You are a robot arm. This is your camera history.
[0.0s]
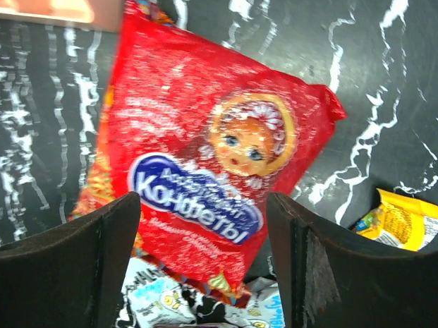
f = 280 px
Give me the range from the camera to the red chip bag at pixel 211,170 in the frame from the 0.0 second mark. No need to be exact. 23 cm.
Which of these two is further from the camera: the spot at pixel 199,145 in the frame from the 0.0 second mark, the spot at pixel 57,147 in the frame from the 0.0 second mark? The spot at pixel 57,147 in the frame from the 0.0 second mark.
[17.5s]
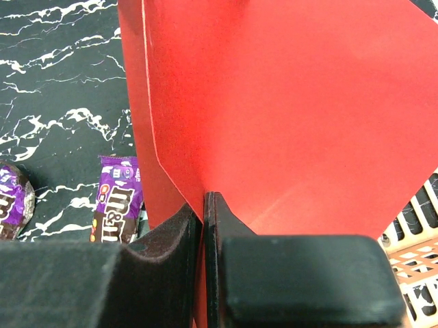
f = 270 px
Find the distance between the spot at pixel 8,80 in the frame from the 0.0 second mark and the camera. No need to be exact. 33 cm.
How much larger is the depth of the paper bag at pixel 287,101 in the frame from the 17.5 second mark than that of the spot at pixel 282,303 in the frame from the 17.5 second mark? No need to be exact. 17 cm.
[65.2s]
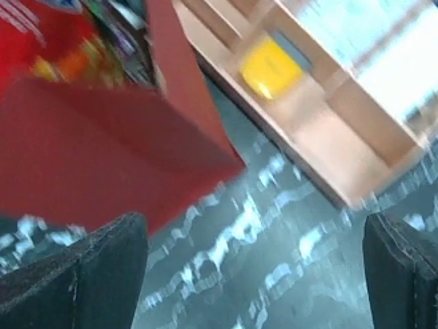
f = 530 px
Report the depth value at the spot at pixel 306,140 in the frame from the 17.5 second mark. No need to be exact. 20 cm.
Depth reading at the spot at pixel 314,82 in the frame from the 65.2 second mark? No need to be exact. 46 cm.
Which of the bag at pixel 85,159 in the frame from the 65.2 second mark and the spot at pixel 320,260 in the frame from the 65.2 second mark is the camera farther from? The spot at pixel 320,260 in the frame from the 65.2 second mark.
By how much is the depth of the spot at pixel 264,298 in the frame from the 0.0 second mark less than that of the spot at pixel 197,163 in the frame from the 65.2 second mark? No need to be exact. 8 cm.
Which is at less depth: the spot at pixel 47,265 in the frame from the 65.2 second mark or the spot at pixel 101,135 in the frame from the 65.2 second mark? The spot at pixel 47,265 in the frame from the 65.2 second mark.
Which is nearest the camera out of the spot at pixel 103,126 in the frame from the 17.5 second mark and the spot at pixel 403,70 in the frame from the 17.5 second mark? The spot at pixel 403,70 in the frame from the 17.5 second mark.
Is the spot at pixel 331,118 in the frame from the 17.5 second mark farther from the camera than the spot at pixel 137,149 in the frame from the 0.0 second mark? No.
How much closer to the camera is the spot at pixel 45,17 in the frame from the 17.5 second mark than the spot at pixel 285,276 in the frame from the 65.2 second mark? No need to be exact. 11 cm.
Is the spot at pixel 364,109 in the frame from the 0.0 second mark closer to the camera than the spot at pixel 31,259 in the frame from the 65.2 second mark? Yes.
